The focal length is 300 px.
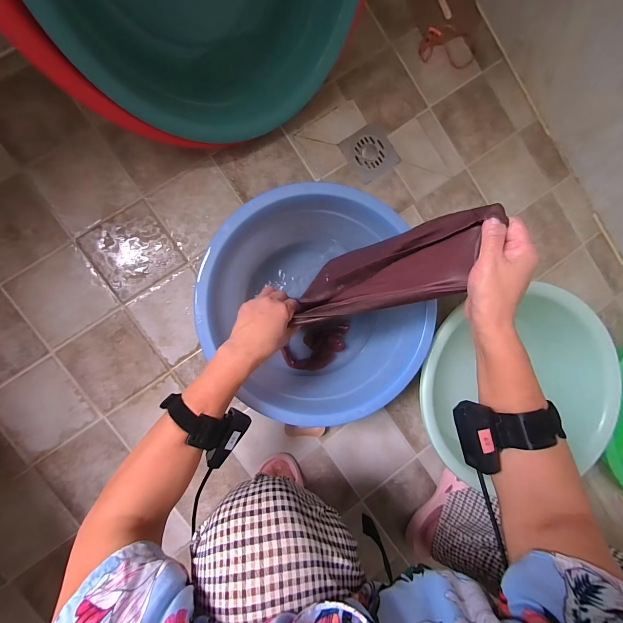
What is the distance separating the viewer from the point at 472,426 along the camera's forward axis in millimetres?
308

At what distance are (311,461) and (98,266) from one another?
563 mm

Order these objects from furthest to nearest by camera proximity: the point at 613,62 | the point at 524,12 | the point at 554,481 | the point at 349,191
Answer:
the point at 524,12
the point at 613,62
the point at 349,191
the point at 554,481

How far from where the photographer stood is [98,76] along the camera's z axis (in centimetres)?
39.1

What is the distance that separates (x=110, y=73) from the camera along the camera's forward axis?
0.398 meters

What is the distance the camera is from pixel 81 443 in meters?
0.558

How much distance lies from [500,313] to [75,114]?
2.465ft

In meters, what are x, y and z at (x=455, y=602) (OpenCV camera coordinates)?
(0.126, 0.255, 0.260)

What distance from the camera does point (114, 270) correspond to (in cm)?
56.2

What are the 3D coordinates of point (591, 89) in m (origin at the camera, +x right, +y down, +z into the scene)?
(0.537, -0.426, 0.570)

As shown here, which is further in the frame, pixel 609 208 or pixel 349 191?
pixel 609 208

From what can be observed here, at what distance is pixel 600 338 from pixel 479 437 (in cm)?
43.0

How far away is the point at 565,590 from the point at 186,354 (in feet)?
1.889

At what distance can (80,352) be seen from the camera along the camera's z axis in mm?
557

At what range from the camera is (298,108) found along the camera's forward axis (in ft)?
1.837

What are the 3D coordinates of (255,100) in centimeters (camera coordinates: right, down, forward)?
(-10.0, -37.3, 52.5)

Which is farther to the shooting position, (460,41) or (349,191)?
(460,41)

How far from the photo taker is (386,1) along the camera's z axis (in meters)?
0.614

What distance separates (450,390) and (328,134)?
0.555 metres

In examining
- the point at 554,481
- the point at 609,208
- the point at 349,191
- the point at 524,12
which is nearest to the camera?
the point at 554,481

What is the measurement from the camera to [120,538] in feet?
0.892

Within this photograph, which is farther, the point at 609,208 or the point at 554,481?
the point at 609,208

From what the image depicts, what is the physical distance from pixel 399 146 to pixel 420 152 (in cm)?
4.7
